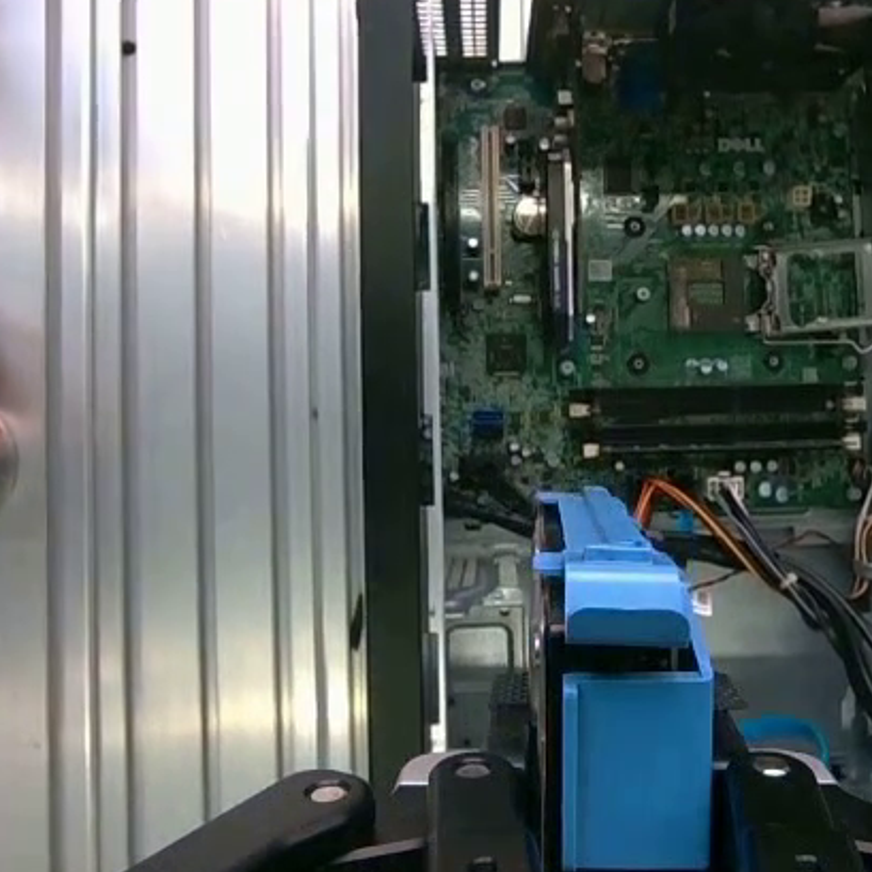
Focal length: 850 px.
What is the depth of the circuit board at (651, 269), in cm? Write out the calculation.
True size: about 19.6 cm
Opposite edges: (651, 116), (651, 472)
Apparent size = 472 - 116 = 356 px
Depth = focal length * true size / apparent size = 850 * 19.6 / 356 = 46.8 cm
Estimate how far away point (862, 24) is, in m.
0.366
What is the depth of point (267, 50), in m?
0.475
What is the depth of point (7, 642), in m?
0.448
